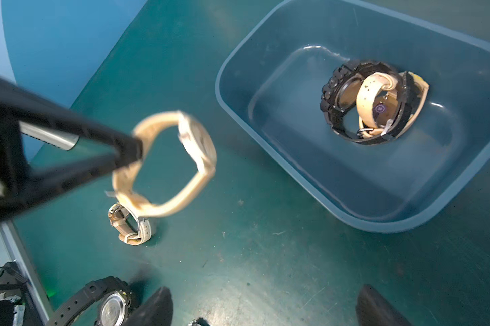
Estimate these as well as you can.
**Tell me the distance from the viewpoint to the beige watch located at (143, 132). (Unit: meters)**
0.148 m.

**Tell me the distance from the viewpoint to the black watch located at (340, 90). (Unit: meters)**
0.224 m.

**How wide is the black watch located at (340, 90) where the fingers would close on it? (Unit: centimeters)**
8.2 cm.

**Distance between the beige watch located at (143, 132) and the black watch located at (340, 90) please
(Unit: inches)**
7.2 in.

